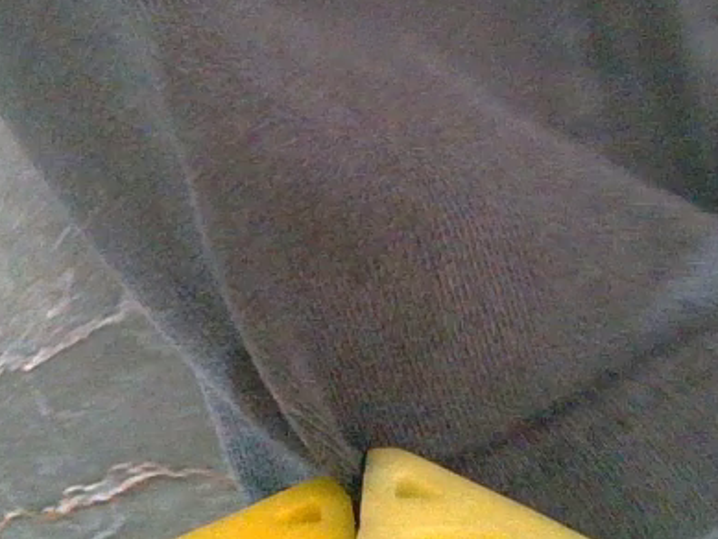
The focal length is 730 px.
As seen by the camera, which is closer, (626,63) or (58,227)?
(58,227)

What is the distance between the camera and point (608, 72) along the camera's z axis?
13.3 cm

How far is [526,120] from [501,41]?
1.5 cm

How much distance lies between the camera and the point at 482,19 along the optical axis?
0.410ft

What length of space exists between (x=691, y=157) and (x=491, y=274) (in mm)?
50

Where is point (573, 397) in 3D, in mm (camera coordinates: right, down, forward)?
(37, 22, 129)

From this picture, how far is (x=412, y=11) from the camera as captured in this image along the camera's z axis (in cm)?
12.1

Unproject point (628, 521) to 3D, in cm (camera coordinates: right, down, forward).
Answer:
(4.7, 4.4, 13.0)

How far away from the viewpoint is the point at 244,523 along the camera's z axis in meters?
0.077

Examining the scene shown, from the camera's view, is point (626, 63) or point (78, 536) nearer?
point (78, 536)

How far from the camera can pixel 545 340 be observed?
0.409ft

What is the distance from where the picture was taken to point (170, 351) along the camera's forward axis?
116 millimetres

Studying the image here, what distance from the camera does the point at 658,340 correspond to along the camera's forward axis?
13.4 cm

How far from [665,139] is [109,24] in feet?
0.331

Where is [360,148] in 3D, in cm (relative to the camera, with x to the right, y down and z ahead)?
(0.0, -1.9, 11.5)

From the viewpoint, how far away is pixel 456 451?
12.0 cm

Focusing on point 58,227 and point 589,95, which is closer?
point 58,227

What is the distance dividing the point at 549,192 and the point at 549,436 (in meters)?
0.042

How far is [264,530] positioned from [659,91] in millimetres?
108

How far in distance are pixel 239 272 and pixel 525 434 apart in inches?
2.19

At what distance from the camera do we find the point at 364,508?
0.079 metres
